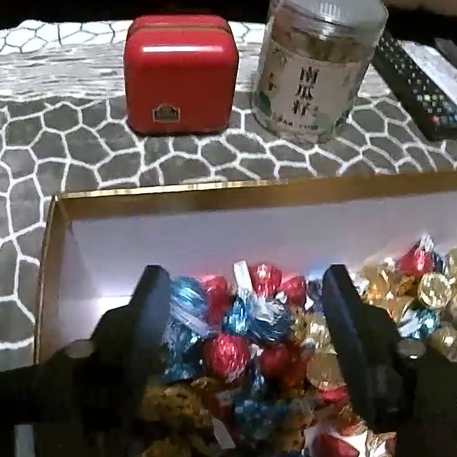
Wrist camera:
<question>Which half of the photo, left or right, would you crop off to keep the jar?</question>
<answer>left</answer>
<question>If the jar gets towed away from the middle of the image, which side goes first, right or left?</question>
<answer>right</answer>
